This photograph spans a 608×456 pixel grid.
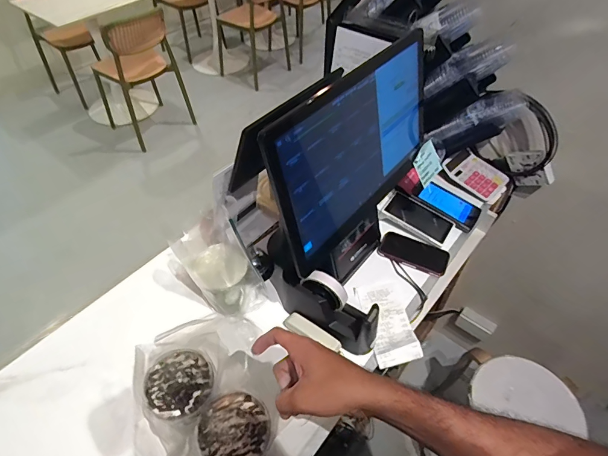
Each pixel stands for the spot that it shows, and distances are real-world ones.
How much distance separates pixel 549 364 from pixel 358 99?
118.3 cm

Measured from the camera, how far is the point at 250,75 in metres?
2.499

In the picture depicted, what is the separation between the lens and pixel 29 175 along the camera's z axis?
1.919 metres

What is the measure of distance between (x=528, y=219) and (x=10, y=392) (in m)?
1.165

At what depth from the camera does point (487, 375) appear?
978mm

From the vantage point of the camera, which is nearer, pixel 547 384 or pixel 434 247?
pixel 434 247

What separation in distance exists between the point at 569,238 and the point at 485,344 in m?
0.535

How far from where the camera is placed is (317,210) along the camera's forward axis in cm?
54.3

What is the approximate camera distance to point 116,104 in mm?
2208

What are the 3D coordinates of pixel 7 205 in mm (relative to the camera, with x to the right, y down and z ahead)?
(-1393, -103, 1803)

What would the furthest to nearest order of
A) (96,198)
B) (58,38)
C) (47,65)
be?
(47,65)
(58,38)
(96,198)

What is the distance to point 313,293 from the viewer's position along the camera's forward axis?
649 millimetres

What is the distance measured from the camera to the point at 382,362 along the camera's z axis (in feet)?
2.159

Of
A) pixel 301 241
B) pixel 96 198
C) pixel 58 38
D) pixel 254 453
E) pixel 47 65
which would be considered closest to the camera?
pixel 254 453

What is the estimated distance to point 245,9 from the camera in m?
2.442

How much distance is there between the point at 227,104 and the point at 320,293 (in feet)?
7.309

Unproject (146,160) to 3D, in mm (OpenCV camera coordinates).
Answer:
(-838, -359, 2047)

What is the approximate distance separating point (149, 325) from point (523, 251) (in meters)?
0.989

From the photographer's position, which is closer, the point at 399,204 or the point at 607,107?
the point at 607,107

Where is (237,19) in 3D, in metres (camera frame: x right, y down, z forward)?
(-0.426, -1.335, 2.451)

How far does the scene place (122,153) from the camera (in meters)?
2.098

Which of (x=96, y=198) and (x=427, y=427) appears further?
(x=96, y=198)

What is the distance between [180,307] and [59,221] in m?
1.427
